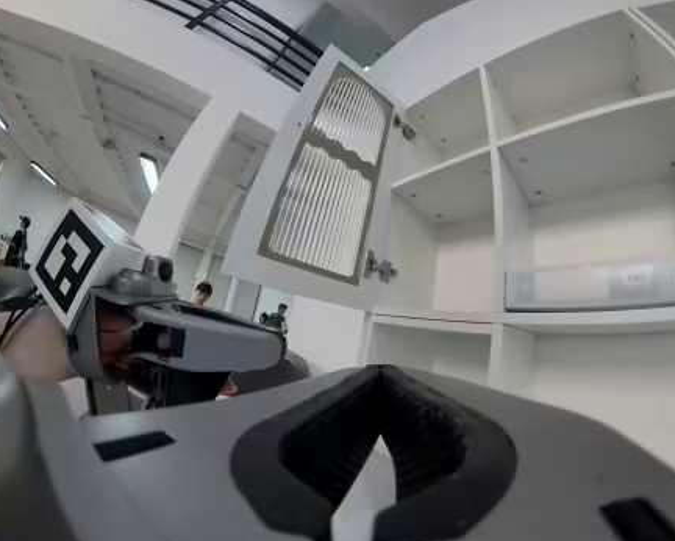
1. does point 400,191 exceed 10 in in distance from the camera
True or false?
true
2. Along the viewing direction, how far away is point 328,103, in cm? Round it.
48 cm.
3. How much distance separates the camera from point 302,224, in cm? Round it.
I'd estimate 44 cm.
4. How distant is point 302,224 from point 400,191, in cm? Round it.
Estimated: 28 cm.
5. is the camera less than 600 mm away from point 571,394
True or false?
true
